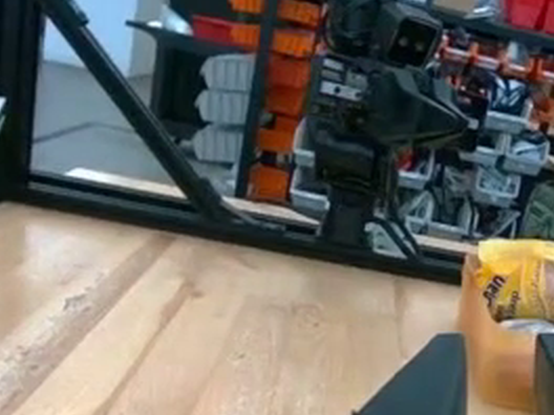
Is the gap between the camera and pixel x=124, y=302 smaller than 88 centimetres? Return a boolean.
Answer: True
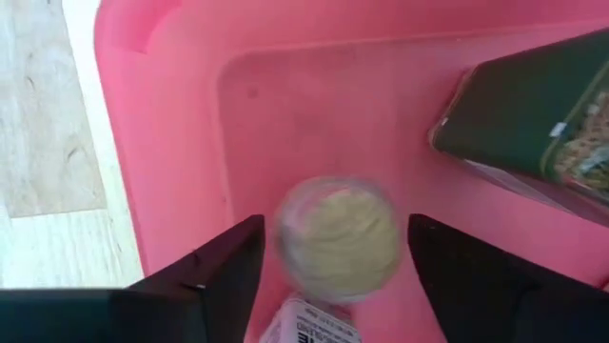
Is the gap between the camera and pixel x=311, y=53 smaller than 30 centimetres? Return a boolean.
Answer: True
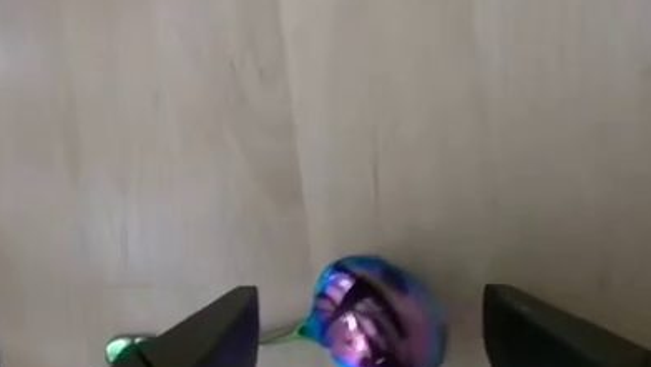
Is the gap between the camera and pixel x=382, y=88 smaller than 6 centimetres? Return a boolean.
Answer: False
